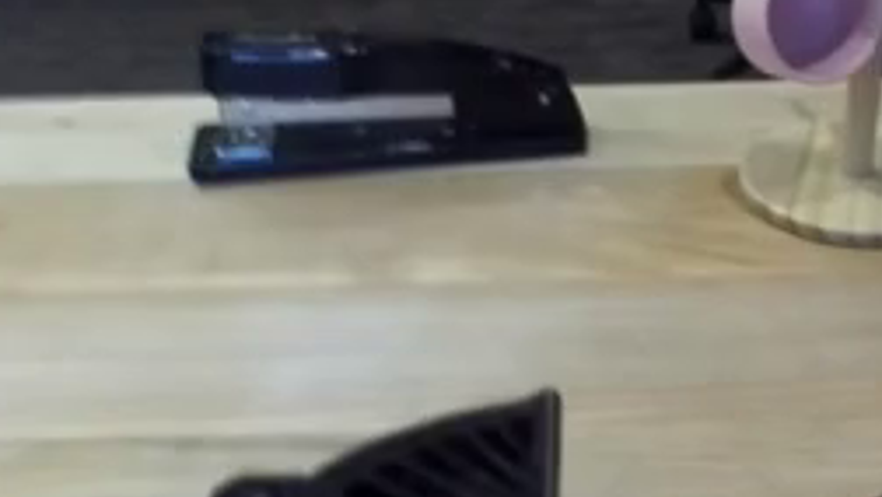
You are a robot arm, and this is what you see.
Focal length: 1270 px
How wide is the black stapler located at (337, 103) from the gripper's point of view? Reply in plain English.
About 58 millimetres across.
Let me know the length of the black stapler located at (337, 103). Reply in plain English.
Best guess, 163 millimetres.
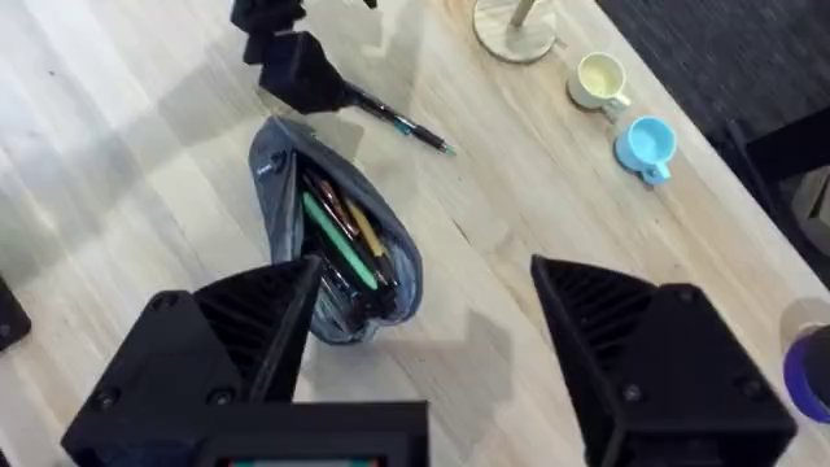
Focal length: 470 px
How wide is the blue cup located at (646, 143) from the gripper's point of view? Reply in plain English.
About 58 millimetres across.
